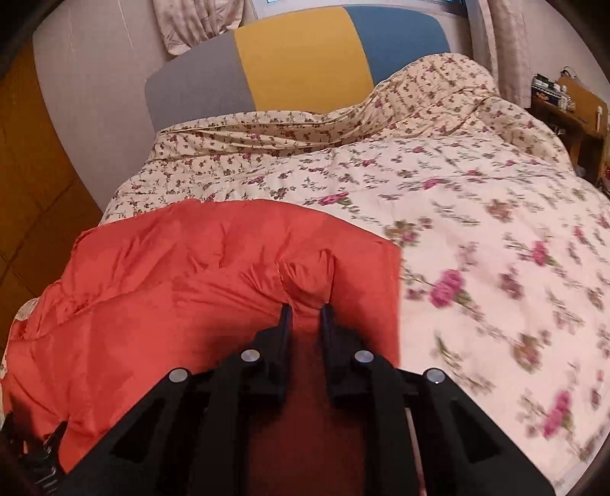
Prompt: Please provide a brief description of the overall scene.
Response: The photo shows a bed covered with floral fabric, with a puffy item lying on it near the black fingers of a gripper. A panel with blocks of different colours stands at the far side of the bed. Some curtain fabric hangs behind it, and a small wooden piece of furniture holding assorted items is at the right.

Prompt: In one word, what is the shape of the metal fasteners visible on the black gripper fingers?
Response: Round

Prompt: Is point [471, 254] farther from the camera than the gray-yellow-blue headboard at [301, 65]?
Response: No.

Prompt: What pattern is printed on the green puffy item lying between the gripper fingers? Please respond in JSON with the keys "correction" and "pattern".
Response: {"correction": "The puffy item is red, not green.", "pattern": "none; it is plain"}

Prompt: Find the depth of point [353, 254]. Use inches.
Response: 4.8 inches.

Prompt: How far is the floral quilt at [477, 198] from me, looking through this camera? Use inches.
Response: 6.4 inches.

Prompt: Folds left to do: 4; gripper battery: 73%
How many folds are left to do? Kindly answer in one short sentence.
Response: There are 4 folds left to do.

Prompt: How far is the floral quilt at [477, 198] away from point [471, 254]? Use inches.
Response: 2.7 inches.

